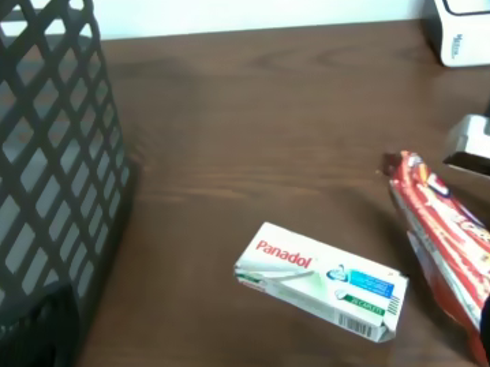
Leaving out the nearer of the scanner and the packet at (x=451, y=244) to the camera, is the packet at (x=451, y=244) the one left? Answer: No
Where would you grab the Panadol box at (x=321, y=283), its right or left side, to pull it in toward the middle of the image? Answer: Left
